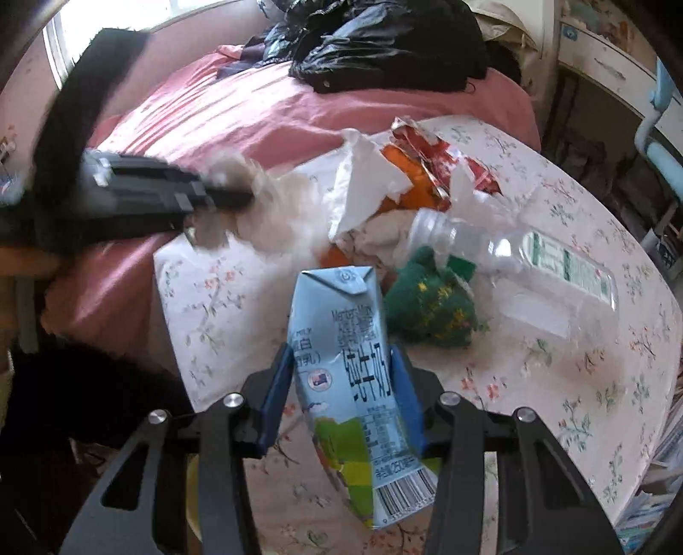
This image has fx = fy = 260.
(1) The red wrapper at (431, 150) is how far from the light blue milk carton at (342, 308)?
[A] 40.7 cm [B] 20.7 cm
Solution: B
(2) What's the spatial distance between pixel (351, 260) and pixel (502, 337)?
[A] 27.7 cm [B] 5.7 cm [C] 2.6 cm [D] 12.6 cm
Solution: D
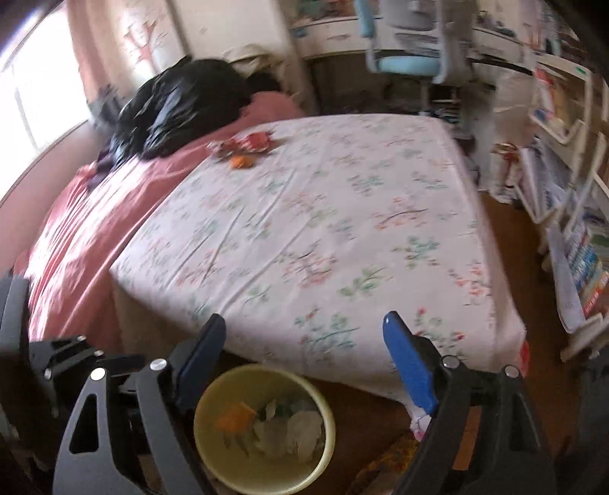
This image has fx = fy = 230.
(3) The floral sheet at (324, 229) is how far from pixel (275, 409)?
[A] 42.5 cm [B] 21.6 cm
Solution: A
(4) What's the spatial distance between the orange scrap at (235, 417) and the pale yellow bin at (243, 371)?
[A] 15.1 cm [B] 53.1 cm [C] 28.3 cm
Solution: A
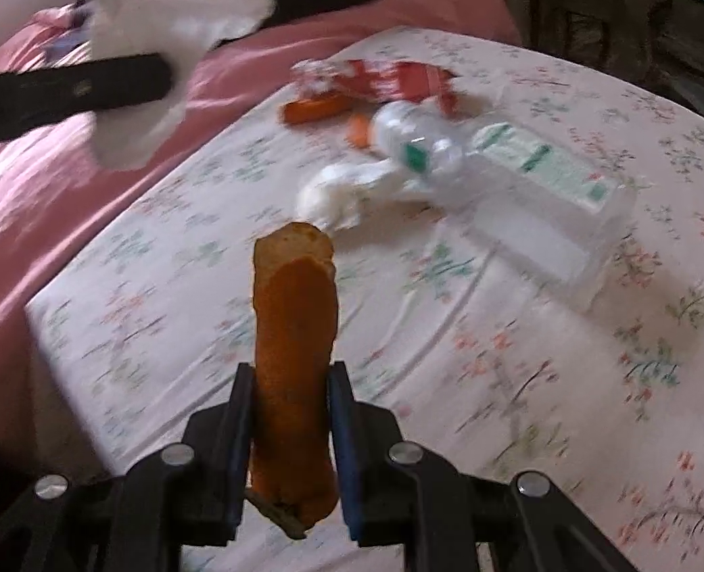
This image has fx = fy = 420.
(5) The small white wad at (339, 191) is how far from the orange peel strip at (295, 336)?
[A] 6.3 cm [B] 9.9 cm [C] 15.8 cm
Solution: C
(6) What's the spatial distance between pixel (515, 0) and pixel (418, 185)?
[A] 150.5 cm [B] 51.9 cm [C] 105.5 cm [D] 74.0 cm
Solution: C
